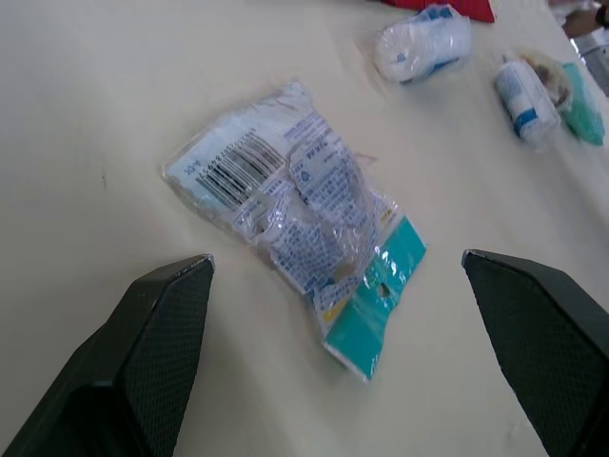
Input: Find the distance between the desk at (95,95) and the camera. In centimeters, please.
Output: Approx. 9.9 cm.
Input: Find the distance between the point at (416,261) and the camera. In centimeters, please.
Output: Approx. 14.9 cm.
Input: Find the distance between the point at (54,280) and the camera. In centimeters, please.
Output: Approx. 7.7 cm.
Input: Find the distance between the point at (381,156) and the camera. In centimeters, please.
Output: Approx. 16.3 cm.
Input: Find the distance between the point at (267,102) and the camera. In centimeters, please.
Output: Approx. 13.1 cm.
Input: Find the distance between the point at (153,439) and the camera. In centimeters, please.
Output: Approx. 6.5 cm.
